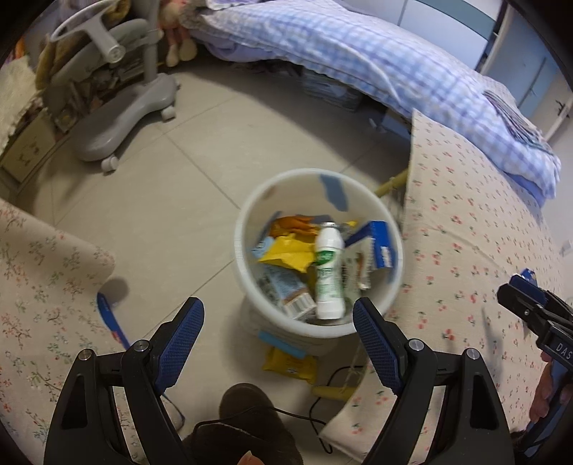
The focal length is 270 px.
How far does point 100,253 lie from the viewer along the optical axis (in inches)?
13.03

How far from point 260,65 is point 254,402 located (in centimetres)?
135.8

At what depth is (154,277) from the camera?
485 mm

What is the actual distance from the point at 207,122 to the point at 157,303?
2.163 ft

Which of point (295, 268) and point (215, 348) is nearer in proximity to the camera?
point (295, 268)

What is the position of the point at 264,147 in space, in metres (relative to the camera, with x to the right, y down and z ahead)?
(-0.051, -0.307, 0.674)

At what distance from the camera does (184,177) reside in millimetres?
608

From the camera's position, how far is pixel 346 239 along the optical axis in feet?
0.86

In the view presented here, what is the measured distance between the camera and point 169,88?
69.3 cm

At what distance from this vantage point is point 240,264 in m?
0.20

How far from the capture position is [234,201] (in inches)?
23.04

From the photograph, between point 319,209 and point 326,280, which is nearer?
point 326,280

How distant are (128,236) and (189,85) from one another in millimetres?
858

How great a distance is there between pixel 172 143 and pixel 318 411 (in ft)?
3.03

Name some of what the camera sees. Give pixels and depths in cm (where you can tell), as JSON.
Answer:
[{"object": "blue checked quilt", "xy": [394, 64]}, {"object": "blue strip", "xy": [111, 318], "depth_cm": 40.5}, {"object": "yellow wrapper", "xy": [287, 254], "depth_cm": 25.4}, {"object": "dark slipper", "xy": [247, 411], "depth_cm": 31.6}, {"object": "green label", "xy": [328, 272], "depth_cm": 24.1}, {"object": "white trash bin", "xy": [247, 215], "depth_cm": 21.5}]

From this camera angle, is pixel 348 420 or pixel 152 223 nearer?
pixel 348 420

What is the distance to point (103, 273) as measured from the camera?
1.149ft

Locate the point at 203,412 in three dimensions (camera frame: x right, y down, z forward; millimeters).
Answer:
(-175, 386, 367)
